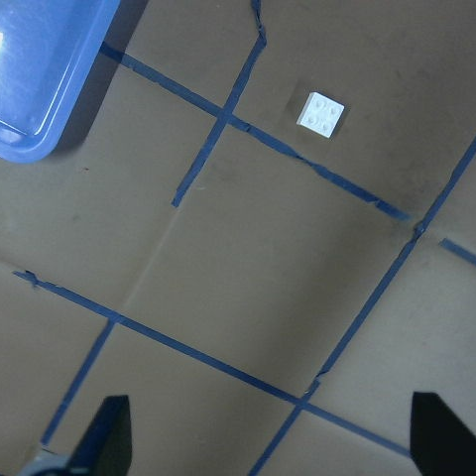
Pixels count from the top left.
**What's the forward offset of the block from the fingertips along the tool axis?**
28.9 cm

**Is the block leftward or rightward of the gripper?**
Right

